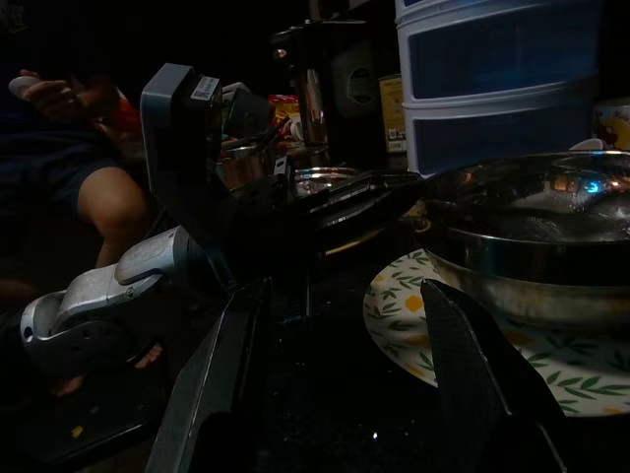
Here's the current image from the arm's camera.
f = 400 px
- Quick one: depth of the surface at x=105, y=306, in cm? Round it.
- Approximately 23 centimetres.
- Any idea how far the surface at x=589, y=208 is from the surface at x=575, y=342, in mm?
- Approximately 95 millimetres.
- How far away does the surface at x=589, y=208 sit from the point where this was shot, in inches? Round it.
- Approximately 10 inches.
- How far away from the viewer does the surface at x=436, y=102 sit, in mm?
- Approximately 486 millimetres.
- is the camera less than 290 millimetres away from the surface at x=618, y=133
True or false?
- False.
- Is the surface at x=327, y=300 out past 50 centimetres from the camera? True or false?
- False.
